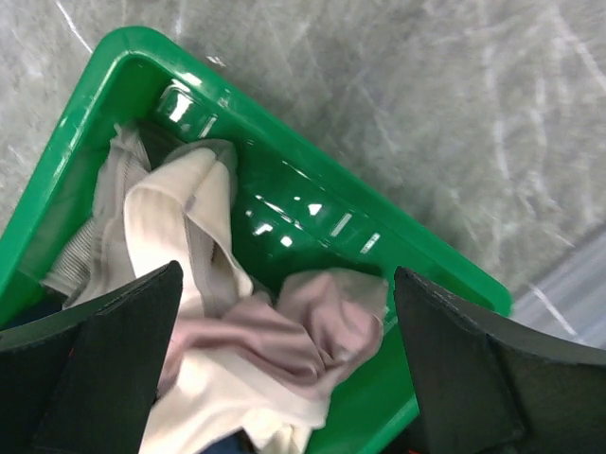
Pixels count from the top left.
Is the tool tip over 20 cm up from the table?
no
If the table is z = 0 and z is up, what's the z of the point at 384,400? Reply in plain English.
It's 4 cm up.
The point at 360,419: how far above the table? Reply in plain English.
It's 4 cm up.
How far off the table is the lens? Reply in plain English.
The camera is at 23 cm.
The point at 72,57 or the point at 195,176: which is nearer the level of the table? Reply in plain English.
The point at 72,57 is lower.
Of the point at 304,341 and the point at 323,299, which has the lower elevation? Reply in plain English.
It's the point at 323,299.
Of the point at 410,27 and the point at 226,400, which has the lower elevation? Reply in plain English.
The point at 410,27 is lower.
